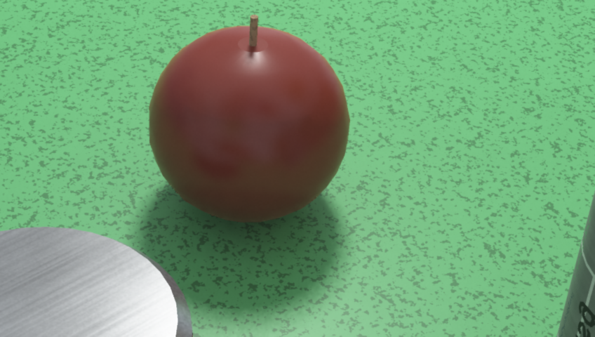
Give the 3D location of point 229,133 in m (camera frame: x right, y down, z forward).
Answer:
(-0.021, -0.011, 0.381)

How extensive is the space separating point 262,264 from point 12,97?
13.1cm

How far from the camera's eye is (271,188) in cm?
38.9

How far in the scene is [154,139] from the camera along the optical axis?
401mm

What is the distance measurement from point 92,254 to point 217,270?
6.0 centimetres

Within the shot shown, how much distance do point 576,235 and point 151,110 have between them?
0.494ft

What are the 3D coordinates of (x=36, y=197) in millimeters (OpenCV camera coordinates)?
(-89, 10, 424)

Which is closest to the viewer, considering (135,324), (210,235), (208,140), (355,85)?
(135,324)

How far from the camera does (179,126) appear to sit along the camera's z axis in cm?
38.8

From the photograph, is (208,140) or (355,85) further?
(355,85)

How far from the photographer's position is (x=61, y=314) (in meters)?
0.331

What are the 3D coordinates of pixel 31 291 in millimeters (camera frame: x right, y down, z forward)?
(-72, 33, 337)

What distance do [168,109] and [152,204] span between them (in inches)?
1.82

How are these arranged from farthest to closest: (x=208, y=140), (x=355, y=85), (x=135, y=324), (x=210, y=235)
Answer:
(x=355, y=85) → (x=210, y=235) → (x=208, y=140) → (x=135, y=324)

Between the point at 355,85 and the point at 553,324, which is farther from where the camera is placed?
the point at 355,85

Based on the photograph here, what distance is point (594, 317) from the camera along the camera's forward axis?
11.95 inches

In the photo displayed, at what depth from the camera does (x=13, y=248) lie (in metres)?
0.351

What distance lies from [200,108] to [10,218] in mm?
81

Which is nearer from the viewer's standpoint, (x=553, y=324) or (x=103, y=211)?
(x=553, y=324)

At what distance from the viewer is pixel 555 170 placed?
45.5cm

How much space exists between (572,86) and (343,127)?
14.1cm

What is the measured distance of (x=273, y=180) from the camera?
38.7 centimetres

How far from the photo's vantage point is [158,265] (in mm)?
353
